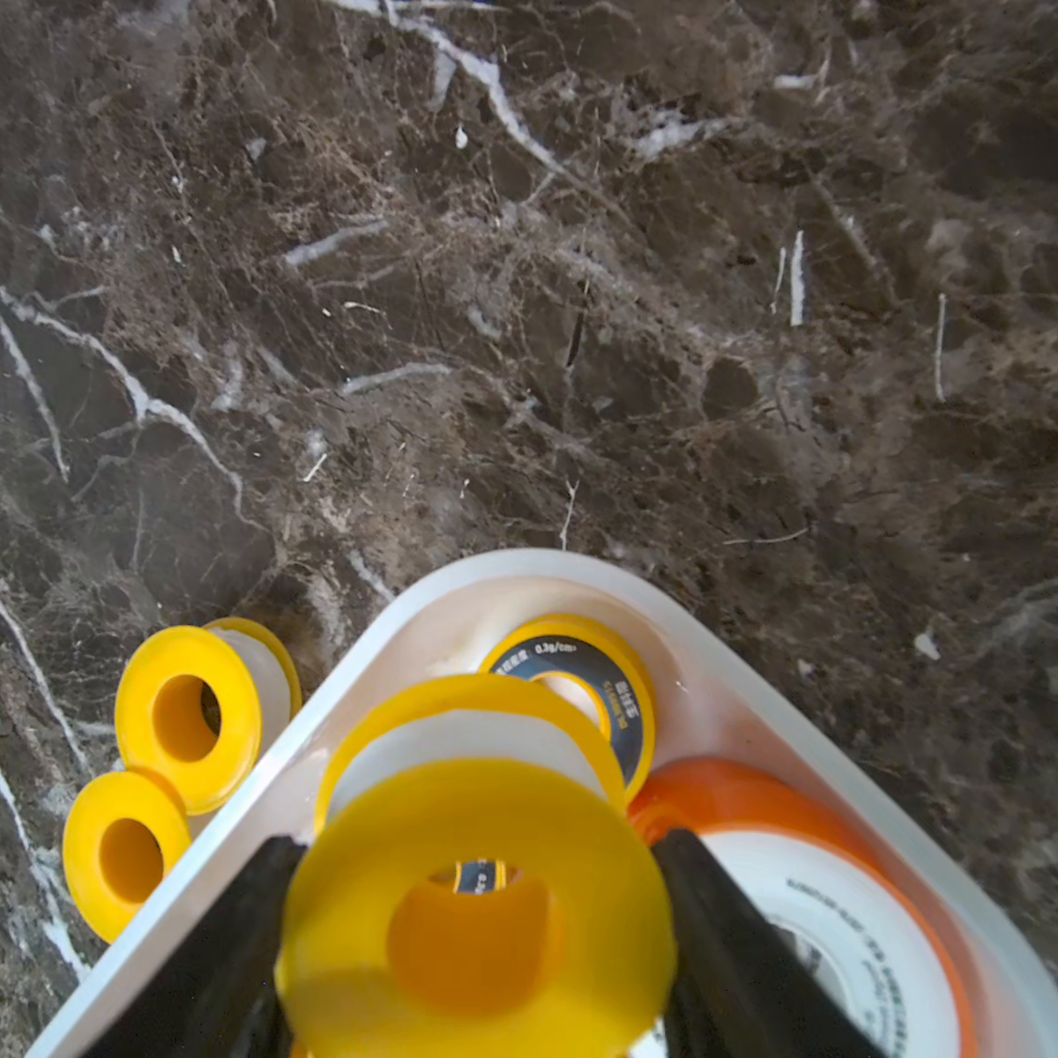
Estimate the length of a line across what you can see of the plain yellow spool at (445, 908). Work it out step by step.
Physical span ≈ 5.2 cm
Edge pixels: (286, 908), (669, 908)
Apparent span = 669 - 286 = 383 px
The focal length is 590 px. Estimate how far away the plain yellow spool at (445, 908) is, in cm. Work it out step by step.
Depth = focal length × physical span / apparent span = 590 × 5.2 / 383 = 8.0 cm
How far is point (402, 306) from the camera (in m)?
0.209
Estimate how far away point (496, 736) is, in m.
0.086
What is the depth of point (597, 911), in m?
0.080
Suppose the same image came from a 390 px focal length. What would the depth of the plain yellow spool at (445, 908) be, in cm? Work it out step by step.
Depth = focal length × physical span / apparent span = 390 × 5.2 / 383 = 5.3 cm
